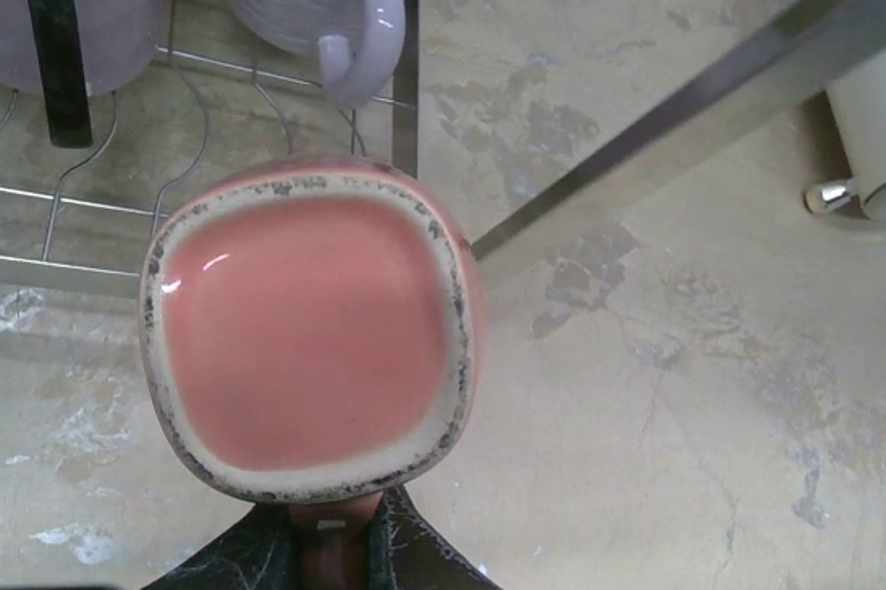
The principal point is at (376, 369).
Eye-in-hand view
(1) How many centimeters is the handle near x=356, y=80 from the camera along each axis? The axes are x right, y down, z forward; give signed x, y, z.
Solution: (-0.8, -12.1, 26.1)
